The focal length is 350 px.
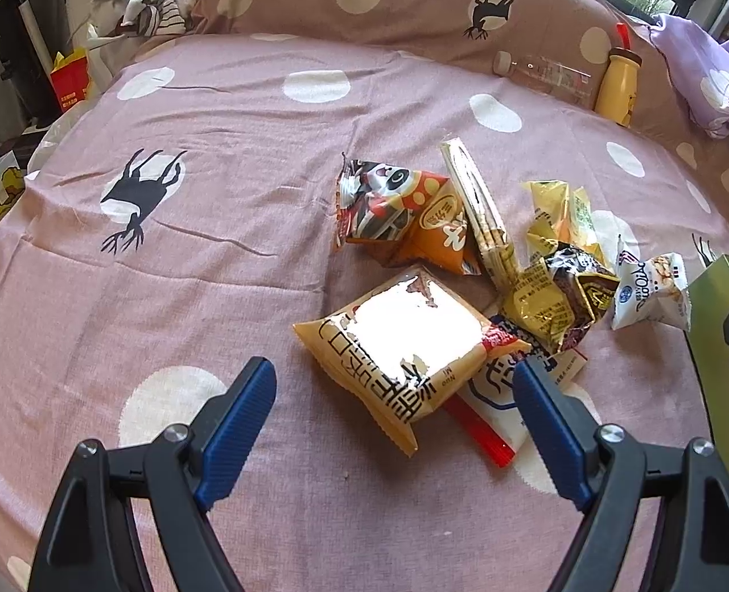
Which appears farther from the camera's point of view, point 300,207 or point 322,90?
point 322,90

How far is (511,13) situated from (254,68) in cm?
38.8

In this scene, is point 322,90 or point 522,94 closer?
point 322,90

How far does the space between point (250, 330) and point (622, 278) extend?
24.5cm

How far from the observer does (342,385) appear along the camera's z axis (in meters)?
0.158

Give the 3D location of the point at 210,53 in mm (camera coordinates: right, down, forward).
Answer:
(-200, -290, 322)

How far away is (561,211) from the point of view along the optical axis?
20.5 centimetres

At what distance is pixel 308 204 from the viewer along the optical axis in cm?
22.3

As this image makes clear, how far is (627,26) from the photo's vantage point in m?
0.341

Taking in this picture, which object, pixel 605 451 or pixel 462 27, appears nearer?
pixel 605 451

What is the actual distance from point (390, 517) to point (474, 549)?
0.045m

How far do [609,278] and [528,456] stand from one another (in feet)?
0.335

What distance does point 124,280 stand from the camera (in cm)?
17.4

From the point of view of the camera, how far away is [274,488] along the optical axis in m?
0.138

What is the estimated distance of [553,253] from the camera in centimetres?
16.1

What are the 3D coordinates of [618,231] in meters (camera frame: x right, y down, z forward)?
(0.236, -0.057, 0.258)

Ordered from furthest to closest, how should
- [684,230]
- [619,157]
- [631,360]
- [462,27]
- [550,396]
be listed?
[462,27] > [619,157] > [684,230] > [631,360] > [550,396]

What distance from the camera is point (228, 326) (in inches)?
6.91

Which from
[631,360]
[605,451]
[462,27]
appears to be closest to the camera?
[605,451]

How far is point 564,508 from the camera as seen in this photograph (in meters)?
0.139

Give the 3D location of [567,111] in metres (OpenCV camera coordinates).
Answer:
(0.274, -0.250, 0.368)

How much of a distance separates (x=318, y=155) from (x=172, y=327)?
162mm

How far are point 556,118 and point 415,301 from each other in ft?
1.191
